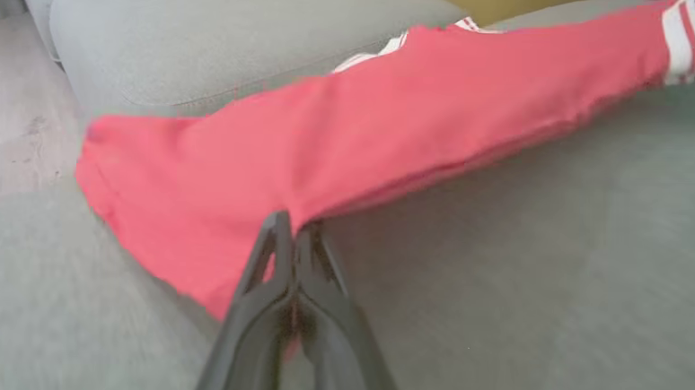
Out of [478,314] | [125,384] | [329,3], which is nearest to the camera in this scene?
[125,384]

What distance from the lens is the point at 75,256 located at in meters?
0.203

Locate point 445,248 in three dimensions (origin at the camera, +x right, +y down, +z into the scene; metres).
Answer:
(0.041, 0.023, 0.194)

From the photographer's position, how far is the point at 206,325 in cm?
16.5

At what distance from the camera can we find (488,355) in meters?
0.155

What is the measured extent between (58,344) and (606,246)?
0.226 m

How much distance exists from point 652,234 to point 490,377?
4.17 inches

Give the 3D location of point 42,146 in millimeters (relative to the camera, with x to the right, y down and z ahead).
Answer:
(-830, -132, 1096)

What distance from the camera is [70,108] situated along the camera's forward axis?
4.277 ft

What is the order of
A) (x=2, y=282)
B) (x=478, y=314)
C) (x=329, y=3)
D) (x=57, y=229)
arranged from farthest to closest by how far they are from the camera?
(x=329, y=3), (x=57, y=229), (x=2, y=282), (x=478, y=314)

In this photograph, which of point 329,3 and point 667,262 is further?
point 329,3

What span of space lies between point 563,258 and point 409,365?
0.082 metres

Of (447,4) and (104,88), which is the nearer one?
(104,88)

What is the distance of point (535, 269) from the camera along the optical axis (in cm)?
18.5

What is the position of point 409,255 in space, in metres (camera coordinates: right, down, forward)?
(0.026, 0.026, 0.192)

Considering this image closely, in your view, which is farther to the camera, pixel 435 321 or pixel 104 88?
pixel 104 88

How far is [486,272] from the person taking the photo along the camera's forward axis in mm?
184

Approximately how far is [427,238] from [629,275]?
0.077 m

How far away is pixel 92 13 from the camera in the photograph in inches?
31.62

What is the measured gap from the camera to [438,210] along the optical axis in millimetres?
215

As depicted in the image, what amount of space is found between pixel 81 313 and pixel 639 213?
0.814 feet

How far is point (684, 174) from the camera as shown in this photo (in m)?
0.234

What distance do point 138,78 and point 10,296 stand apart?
402 mm
